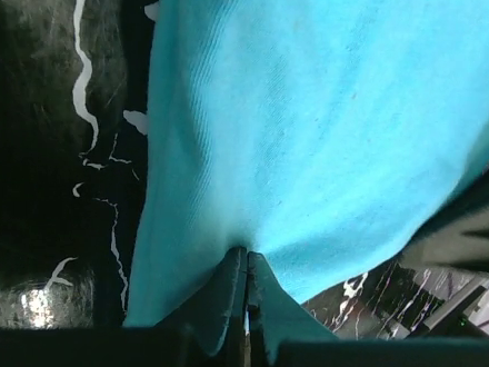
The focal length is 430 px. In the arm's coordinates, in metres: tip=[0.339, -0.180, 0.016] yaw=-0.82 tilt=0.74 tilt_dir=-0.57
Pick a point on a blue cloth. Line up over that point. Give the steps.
Blue cloth: pixel (341, 78)
Spot straight below the gripper: (243, 258)
Error right in the image ≈ 0.041 m
Error up in the image ≈ 0.054 m
Image right, in the arm's axes = (cos(yaw), sin(yaw)) = (cos(-0.82), sin(-0.82)) = (0.682, -0.731)
Image up, in the arm's axes = (-sin(yaw), cos(yaw)) = (0.731, 0.682)
Move = error right · image right + error up · image up = 0.041 · (0.682, -0.731) + 0.054 · (0.731, 0.682) = (0.067, 0.007) m
Target = tip + move = (0.339, -0.180) + (0.067, 0.007) = (0.406, -0.173) m
Distance to move = √(0.067² + 0.007²) = 0.067 m
Already lined up (within 0.02 m)? 0.067 ≥ 0.02, so no
